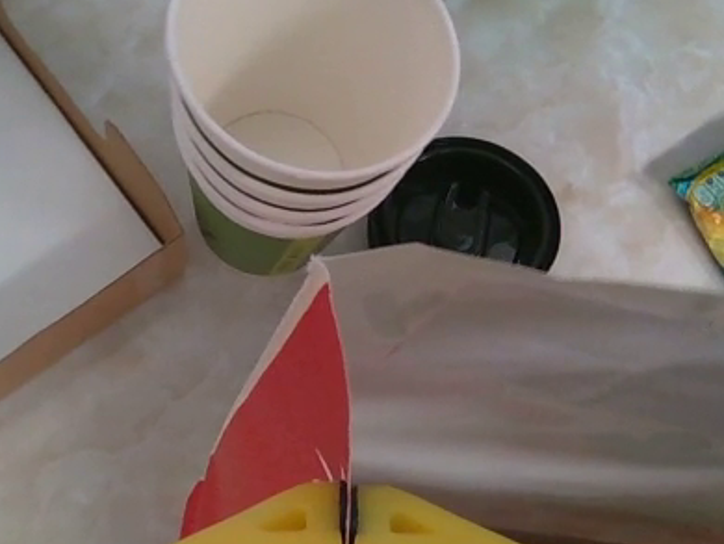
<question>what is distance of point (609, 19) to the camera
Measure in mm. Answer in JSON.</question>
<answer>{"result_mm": 447}</answer>
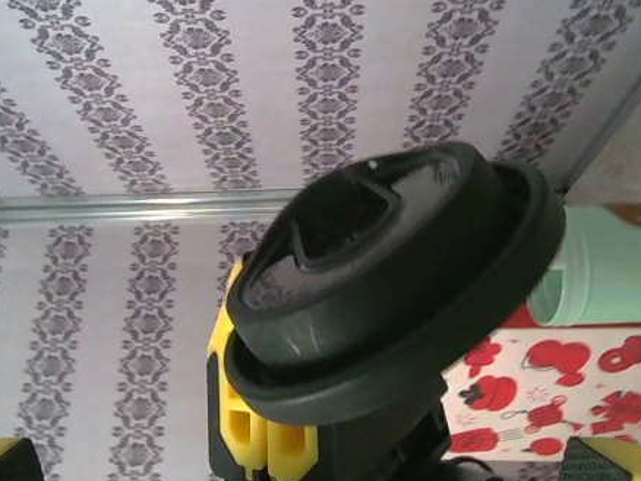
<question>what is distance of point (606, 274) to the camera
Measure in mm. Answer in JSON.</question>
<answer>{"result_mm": 467}</answer>
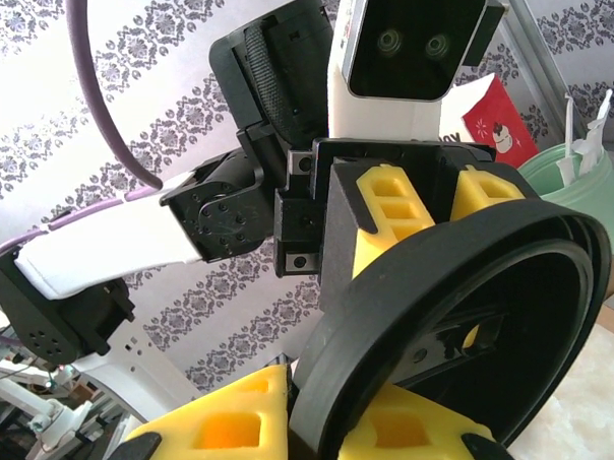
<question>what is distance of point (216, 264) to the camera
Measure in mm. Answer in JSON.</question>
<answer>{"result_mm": 776}</answer>
